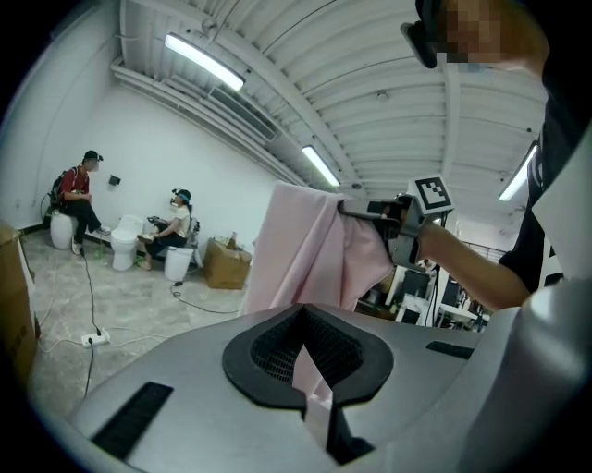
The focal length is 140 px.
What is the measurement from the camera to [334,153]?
2.156 meters

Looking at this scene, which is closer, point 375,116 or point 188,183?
point 375,116

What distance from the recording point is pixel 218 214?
8.076 feet

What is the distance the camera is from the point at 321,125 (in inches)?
67.35

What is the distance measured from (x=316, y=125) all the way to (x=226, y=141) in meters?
1.730

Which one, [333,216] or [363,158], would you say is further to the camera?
[363,158]

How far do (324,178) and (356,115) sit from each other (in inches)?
78.08

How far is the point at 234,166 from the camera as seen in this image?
249.1 centimetres

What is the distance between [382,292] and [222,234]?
358.7cm

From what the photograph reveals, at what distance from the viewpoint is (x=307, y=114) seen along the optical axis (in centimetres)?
150.0

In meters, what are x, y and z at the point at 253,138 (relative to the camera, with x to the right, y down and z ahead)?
(-0.828, -1.747, 2.122)

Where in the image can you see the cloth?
(311,381)

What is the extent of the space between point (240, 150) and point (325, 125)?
1705 mm

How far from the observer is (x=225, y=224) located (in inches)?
101.77

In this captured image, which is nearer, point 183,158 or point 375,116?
point 375,116

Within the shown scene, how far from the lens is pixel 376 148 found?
1866 millimetres

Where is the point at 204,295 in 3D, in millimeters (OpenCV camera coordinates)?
(-1294, 796, 1603)

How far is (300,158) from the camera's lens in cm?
286.5
